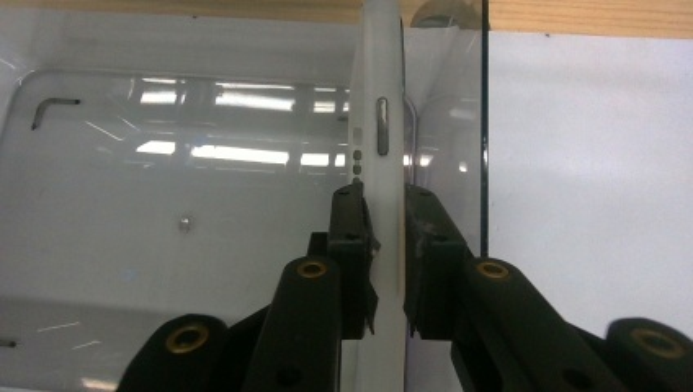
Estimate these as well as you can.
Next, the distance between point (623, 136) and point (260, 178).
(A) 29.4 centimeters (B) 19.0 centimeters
B
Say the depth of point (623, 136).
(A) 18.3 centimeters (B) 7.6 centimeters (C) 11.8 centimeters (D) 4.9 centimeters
A
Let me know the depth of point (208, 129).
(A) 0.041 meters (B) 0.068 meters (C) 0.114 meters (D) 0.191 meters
D
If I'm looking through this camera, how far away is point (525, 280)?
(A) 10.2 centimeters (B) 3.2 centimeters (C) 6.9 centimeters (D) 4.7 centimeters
C
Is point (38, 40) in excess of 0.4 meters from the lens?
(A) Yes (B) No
B
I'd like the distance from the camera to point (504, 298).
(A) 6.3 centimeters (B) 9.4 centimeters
A
